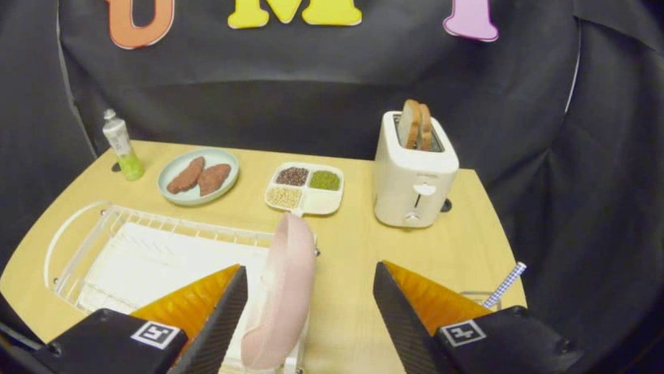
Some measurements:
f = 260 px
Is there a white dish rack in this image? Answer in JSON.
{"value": true}
